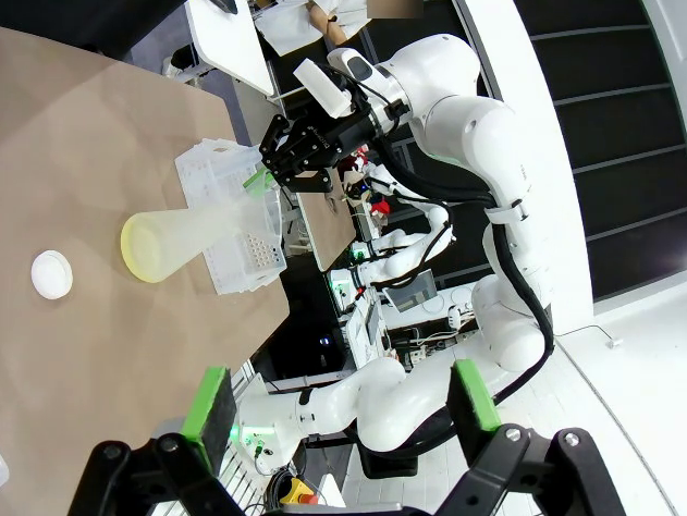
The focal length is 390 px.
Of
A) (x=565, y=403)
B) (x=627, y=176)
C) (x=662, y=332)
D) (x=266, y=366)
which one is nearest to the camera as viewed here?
(x=266, y=366)

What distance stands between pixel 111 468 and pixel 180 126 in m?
0.753

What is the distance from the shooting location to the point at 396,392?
2.429 feet

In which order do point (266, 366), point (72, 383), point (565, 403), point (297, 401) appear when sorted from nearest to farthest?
point (72, 383) → point (297, 401) → point (266, 366) → point (565, 403)

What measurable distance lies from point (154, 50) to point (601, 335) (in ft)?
16.039

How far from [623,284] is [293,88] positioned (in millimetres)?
4774

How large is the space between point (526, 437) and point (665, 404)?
138.17 inches

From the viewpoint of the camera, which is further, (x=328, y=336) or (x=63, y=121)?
(x=328, y=336)

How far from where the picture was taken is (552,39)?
365.6 cm

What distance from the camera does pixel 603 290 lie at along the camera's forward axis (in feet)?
13.526

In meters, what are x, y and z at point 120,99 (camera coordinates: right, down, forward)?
(-0.363, -0.259, 0.535)

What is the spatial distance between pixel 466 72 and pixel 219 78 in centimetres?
307.0

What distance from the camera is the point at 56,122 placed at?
39.3cm

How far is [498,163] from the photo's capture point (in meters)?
0.411

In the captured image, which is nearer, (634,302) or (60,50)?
(60,50)

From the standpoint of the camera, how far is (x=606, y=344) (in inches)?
135.20

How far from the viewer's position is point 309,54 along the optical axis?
14.515 feet

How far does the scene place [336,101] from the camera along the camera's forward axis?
38.2 cm

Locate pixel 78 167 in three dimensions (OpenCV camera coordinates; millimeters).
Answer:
(-348, -121, 429)

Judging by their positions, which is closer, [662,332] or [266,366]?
[266,366]

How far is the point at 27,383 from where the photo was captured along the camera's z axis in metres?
0.285

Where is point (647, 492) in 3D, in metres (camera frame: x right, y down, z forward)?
(1.918, 1.467, 1.609)

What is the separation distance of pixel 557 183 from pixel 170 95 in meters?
4.365
